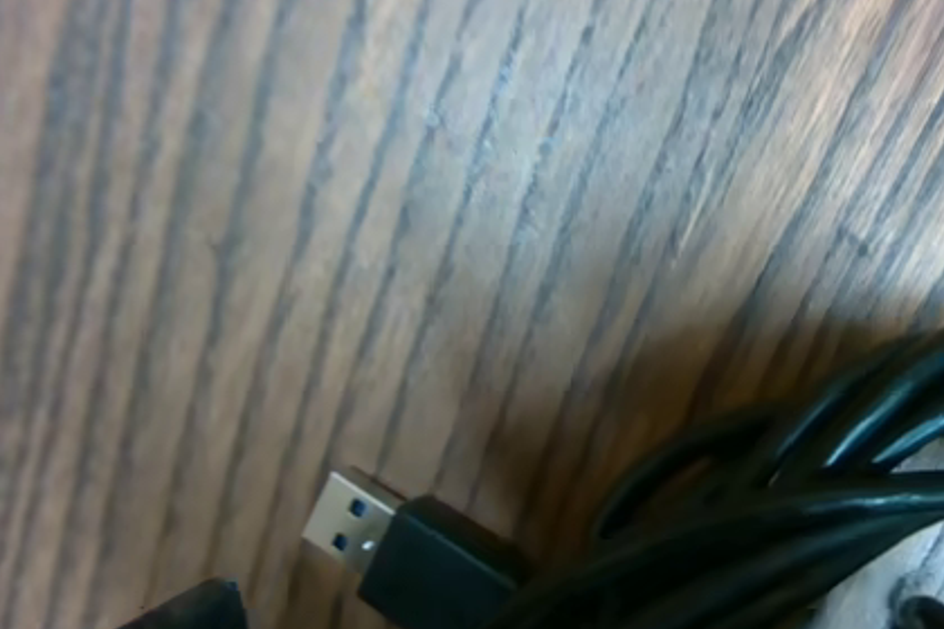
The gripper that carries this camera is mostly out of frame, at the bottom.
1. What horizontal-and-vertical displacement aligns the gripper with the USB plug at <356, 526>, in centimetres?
3.2 cm to the left, 0.3 cm up
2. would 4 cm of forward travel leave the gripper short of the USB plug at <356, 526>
no
